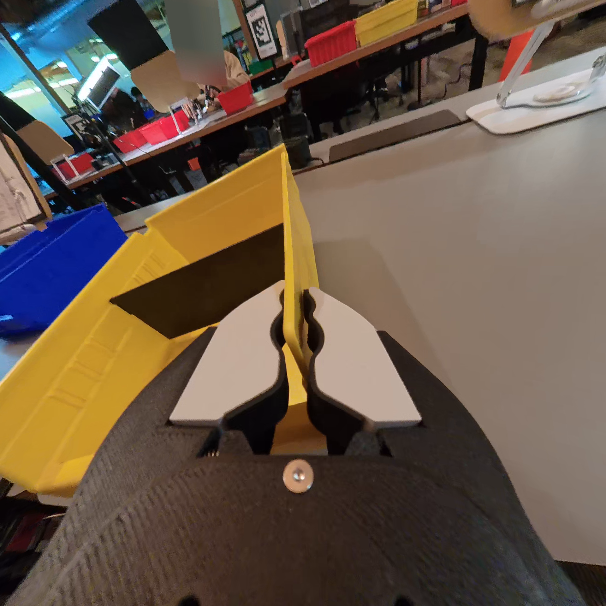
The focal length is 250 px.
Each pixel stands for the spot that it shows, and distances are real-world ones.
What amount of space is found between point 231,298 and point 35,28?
8589 millimetres

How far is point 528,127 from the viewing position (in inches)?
15.06

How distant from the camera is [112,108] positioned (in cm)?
229.9

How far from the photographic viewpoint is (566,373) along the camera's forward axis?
6.63 inches

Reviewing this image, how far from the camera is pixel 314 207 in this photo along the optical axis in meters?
0.434

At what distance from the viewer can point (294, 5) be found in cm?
363.8

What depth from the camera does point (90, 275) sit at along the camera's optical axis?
525 millimetres

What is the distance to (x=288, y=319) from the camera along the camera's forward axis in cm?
10.3

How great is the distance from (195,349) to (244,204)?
28.7 cm

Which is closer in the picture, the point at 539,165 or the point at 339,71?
the point at 539,165

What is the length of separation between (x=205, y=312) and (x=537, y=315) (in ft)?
0.974

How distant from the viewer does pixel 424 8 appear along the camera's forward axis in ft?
4.421

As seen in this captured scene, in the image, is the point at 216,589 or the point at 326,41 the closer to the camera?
the point at 216,589

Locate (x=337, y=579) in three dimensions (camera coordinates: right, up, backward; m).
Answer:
(0.005, -0.042, -0.038)

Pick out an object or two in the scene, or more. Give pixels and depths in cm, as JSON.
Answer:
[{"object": "black flat divider", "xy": [203, 288], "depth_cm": 25.1}, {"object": "grey table", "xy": [459, 262], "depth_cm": 25.8}, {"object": "blue bin", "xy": [49, 269], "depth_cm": 45.5}, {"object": "yellow plastic bin", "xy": [213, 210], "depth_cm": 33.6}]

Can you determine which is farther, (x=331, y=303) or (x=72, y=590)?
(x=331, y=303)

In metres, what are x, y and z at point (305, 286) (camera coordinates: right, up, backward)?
(0.002, 0.011, -0.159)

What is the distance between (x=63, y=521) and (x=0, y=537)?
2.221 ft
